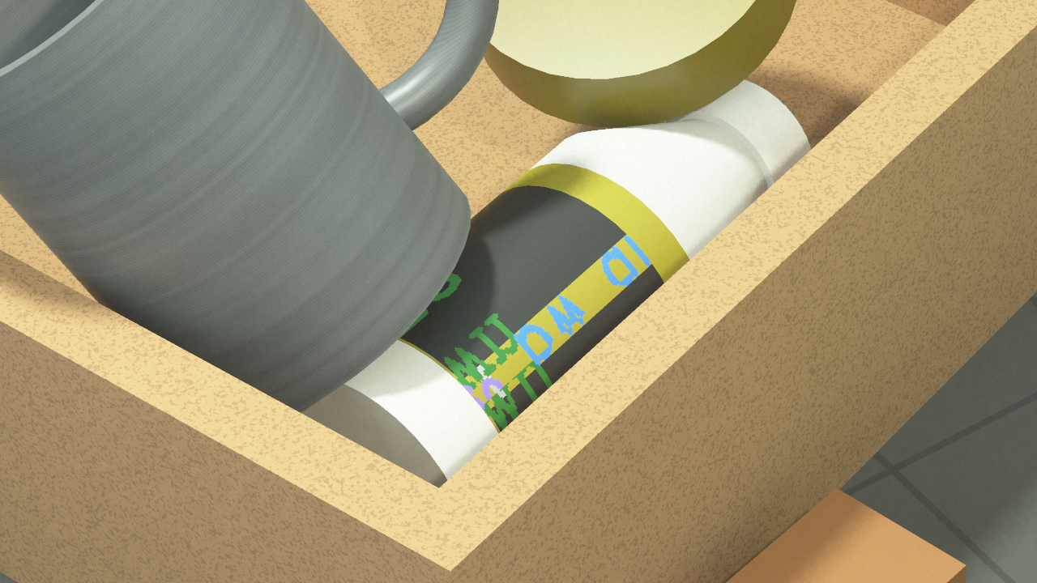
From where this photo was taken, how far away is the point at (806, 363)? 71.4 cm
If I'm looking through this camera, how far away is the point at (64, 191)? 67.5 cm
Report the depth value at the point at (433, 325). 71.0 cm
Is the distance from the camera to the point at (317, 10) greater than the distance to the point at (548, 358)? yep
Estimate the distance that separates the point at (317, 10) and the point at (433, 325). 17.3 cm
Give me the range from the camera to the point at (943, 306). 75.4 cm
The point at (887, 216) — depth? 71.6 cm
